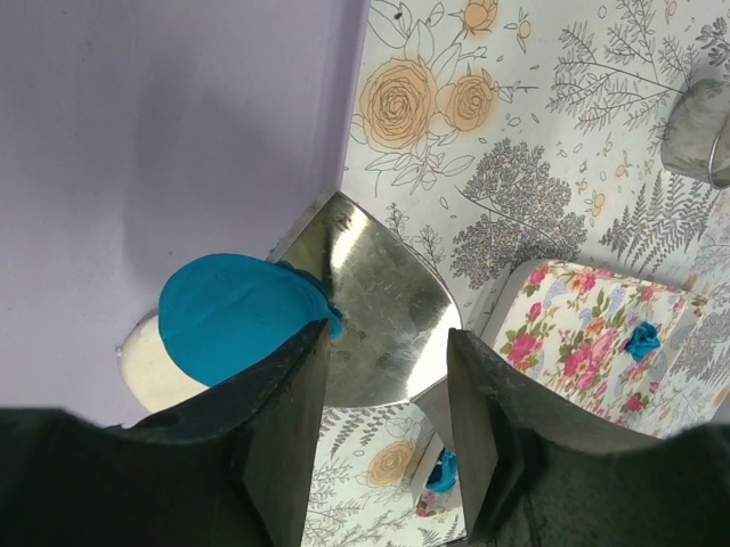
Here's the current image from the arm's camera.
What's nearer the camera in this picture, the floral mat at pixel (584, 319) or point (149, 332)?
point (149, 332)

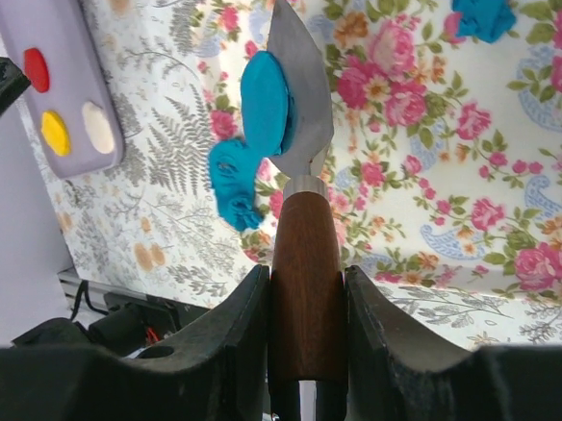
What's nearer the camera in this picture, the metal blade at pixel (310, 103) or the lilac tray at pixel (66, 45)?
metal blade

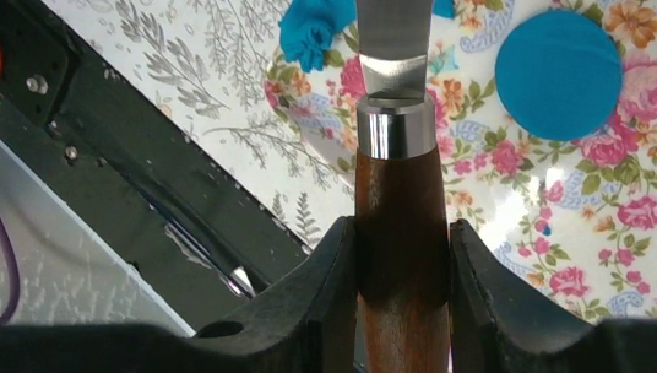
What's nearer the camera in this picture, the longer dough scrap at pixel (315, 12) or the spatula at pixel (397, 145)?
spatula

